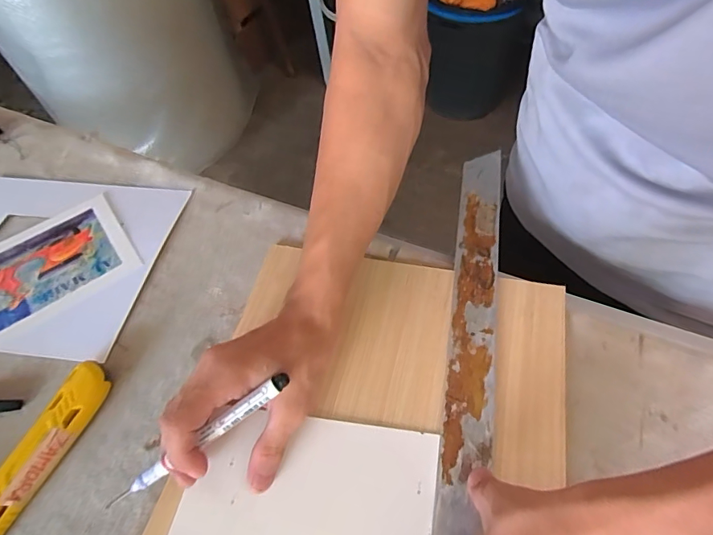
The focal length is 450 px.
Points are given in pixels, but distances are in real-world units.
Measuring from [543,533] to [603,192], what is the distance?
270 mm

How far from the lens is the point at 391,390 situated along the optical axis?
348 mm

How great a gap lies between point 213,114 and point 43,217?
126.3 centimetres

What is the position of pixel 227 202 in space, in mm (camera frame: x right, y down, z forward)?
(-133, -70, 483)

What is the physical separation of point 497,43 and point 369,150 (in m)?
1.396

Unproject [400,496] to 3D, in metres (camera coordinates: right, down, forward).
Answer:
(0.032, 0.154, 0.309)

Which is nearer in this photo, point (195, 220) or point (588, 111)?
point (588, 111)

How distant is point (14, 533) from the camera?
335 mm

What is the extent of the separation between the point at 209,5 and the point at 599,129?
5.113 ft

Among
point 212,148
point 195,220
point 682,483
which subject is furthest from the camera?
point 212,148

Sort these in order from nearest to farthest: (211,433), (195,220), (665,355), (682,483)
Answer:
(682,483), (211,433), (665,355), (195,220)

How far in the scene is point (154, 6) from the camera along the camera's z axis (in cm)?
136.7

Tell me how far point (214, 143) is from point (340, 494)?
5.096 ft

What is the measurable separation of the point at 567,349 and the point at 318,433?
20.1 cm

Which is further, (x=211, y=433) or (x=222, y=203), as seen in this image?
(x=222, y=203)

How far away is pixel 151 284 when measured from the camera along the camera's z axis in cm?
43.5

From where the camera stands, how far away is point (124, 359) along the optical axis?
0.397 meters

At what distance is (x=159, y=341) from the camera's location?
402 mm

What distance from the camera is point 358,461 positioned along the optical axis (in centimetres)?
32.6

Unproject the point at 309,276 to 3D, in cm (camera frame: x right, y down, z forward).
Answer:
(-3.3, 0.6, 34.2)

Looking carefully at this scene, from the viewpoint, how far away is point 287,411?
309mm

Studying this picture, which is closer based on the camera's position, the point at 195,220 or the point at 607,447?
the point at 607,447

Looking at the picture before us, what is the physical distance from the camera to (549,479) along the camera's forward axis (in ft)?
0.977
